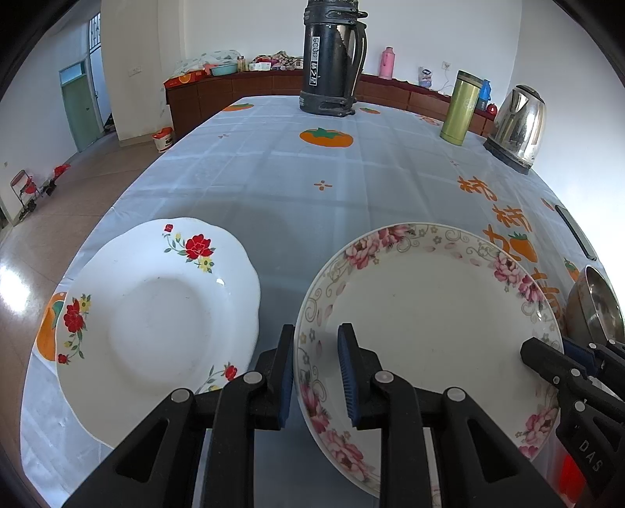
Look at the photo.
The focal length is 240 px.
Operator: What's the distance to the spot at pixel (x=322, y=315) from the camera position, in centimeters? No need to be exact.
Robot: 13
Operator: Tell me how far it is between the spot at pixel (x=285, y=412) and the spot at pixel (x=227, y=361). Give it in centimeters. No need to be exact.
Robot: 6
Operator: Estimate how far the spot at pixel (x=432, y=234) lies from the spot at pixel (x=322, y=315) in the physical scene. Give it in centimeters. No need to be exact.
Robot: 10
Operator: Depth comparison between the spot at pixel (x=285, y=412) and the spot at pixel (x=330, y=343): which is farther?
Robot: spot at pixel (x=330, y=343)
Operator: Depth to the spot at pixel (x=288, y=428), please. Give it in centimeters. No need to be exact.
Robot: 11
